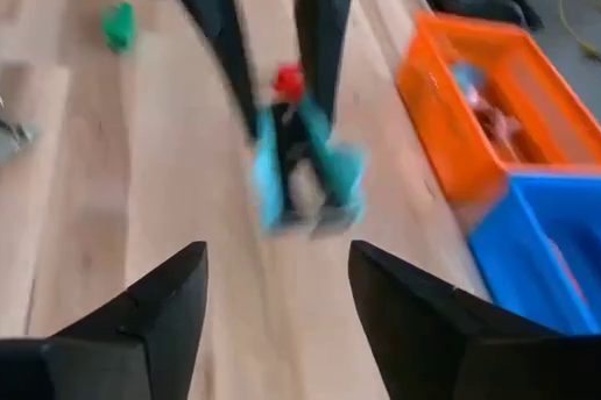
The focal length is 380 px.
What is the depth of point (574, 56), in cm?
236.7
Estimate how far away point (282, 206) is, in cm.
10.7
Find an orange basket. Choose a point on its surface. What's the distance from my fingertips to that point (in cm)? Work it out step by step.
Where the fingertips would meet: at (285, 255), depth: about 10.9 cm
Orange basket: at (560, 142), depth: about 28.6 cm
Ahead = object depth - fingertip depth = 28.6 - 10.9 = 17.7 cm
Right of the fingertips: about 22.9 cm
Down from the fingertips: about -5.6 cm
Total distance = sqrt(ahead^2 + right^2 + down^2) = sqrt(17.7^2 + 22.9^2 + (-5.6)^2) = 29.5 cm
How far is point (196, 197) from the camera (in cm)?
23.1
